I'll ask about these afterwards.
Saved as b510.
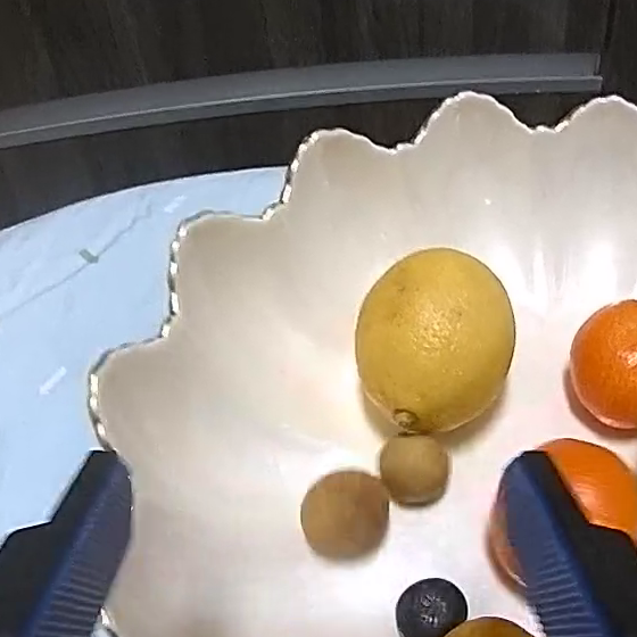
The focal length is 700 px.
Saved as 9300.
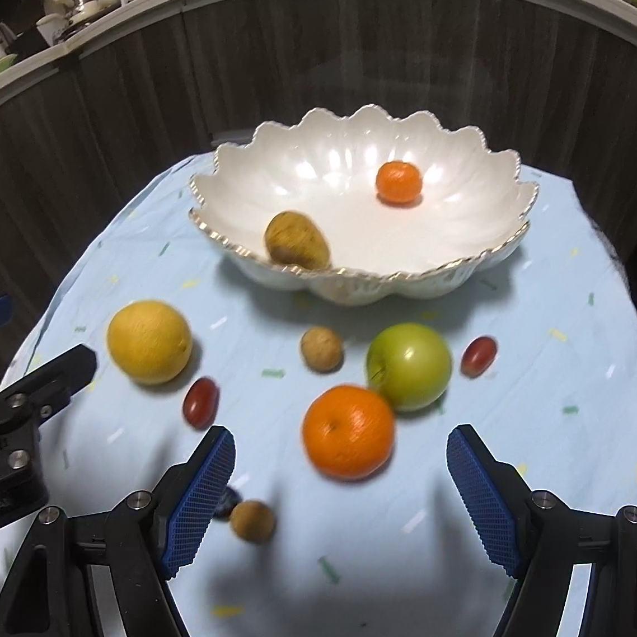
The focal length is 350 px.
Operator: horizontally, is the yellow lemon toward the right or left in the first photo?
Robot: right
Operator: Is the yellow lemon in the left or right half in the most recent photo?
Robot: left
